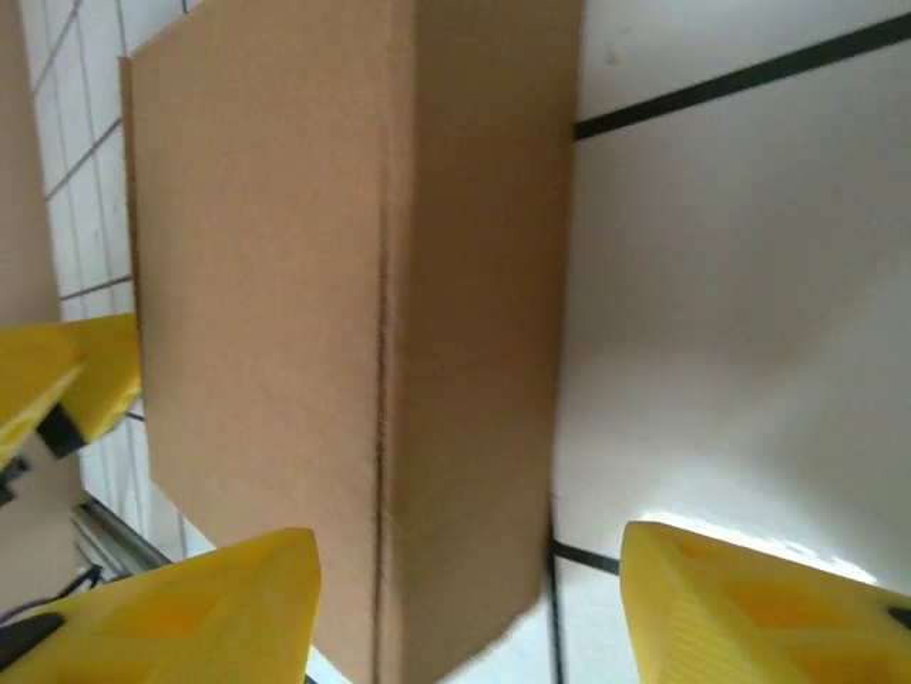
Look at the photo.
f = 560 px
Seen from the wrist camera, the cardboard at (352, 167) is offset from the fingertips by 2.1 centimeters left.
The axial distance from the jaws to the cardboard is 3.9 centimeters.
